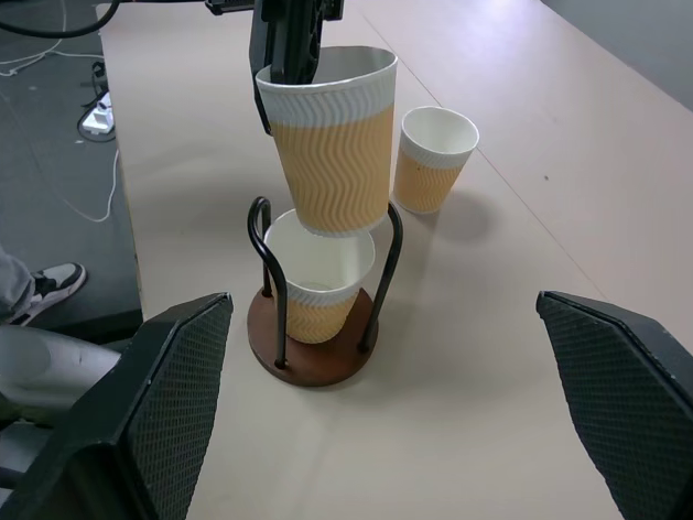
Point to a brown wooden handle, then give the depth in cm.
Not in frame
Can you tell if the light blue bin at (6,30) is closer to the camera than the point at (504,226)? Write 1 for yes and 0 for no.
Can't see any light blue bin
